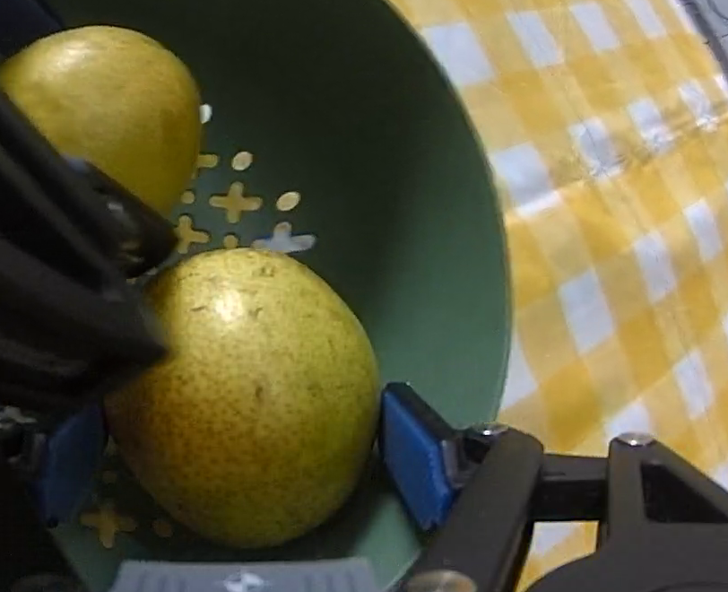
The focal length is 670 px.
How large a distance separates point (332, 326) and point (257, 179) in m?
0.09

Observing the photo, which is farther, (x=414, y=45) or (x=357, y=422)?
(x=414, y=45)

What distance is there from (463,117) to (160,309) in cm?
9.2

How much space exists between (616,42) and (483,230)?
0.25 m

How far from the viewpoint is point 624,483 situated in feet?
0.28

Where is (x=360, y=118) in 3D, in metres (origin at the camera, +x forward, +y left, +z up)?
(0.186, 0.000, 0.050)

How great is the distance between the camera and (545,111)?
11.86 inches

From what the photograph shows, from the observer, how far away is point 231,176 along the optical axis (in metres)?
0.20

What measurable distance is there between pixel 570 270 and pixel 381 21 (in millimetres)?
154

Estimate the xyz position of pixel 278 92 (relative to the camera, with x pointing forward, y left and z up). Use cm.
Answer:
(19.1, 2.4, 6.0)

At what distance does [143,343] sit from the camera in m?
0.08

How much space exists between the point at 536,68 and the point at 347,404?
238 millimetres

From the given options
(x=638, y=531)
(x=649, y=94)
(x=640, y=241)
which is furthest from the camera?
(x=649, y=94)

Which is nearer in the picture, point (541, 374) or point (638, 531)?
point (638, 531)

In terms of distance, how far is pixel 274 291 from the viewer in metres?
0.13

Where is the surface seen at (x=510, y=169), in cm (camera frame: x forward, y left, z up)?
(28.2, -6.4, 5.3)

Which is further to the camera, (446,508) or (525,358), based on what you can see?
(525,358)

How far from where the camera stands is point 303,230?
202 mm

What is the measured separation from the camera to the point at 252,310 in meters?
0.12

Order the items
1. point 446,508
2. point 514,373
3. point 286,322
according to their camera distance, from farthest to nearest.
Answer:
point 514,373 → point 286,322 → point 446,508

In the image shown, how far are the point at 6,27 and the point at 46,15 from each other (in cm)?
1.0

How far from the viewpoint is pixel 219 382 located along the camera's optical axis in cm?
11.7

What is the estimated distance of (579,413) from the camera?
0.27 m
